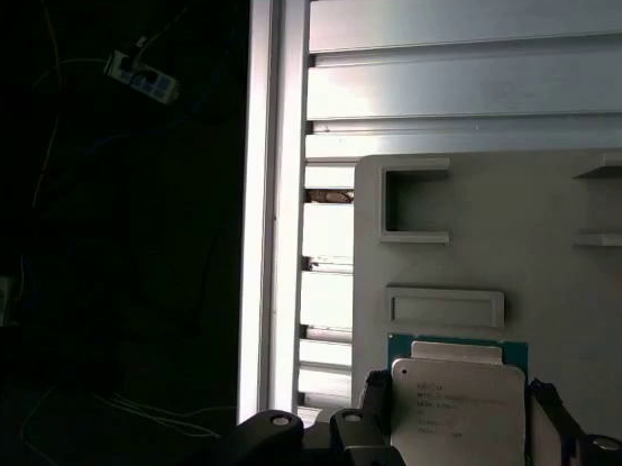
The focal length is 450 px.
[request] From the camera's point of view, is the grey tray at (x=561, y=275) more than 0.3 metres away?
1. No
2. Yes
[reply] 1
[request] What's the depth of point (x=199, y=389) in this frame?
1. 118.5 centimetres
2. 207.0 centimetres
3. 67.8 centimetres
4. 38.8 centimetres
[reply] 1
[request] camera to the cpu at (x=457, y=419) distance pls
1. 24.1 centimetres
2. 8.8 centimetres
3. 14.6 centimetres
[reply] 3
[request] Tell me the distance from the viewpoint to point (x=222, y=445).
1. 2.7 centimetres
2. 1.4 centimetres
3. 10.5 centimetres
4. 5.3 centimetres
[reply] 3
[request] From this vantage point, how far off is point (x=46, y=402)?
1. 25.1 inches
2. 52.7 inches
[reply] 2
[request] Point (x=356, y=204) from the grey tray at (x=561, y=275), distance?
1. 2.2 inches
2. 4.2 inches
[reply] 2
